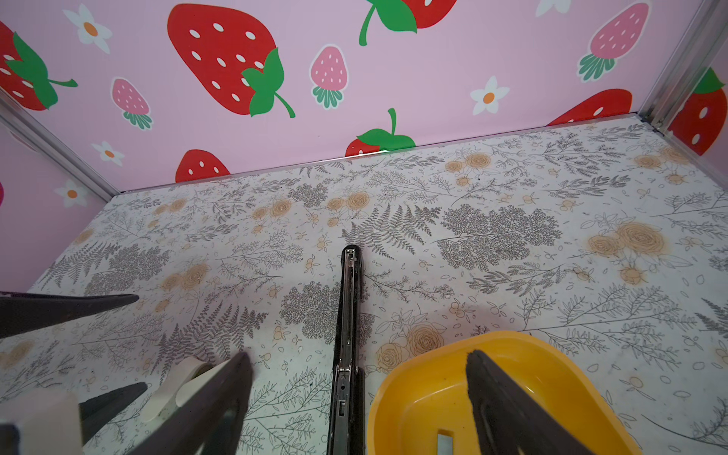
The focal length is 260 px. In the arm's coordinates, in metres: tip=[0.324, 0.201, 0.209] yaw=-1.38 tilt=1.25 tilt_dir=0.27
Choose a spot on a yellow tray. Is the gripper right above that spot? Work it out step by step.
Yellow tray: pixel (421, 405)
Going straight down, the gripper lands at: (405, 435)
Gap right in the image ≈ 0.017 m
Gap up in the image ≈ 0.021 m
Image right, in the arm's axes = (cos(yaw), sin(yaw)) = (cos(-1.38), sin(-1.38)) = (0.190, -0.982)
Image up, in the arm's axes = (-sin(yaw), cos(yaw)) = (0.982, 0.190)
Move = gap right × image right + gap up × image up = 0.017 × (0.190, -0.982) + 0.021 × (0.982, 0.190) = (0.024, -0.013) m
Target = tip + move = (0.324, 0.201) + (0.024, -0.013) = (0.348, 0.188) m
Length of the move = √(0.024² + (-0.013)²) = 0.027 m
Lined up (within 0.02 m)? 0.027 ≥ 0.02, so no
